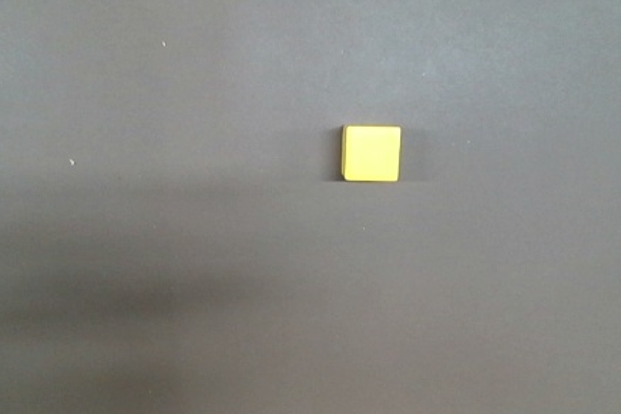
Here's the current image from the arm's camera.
What's the yellow block at [369, 147]'s width?
A: 5 centimetres B: 8 centimetres

A

What depth would a depth sensor at the camera report for the yellow block at [369, 147]?
A: 111 centimetres B: 51 centimetres C: 23 centimetres D: 11 centimetres

B

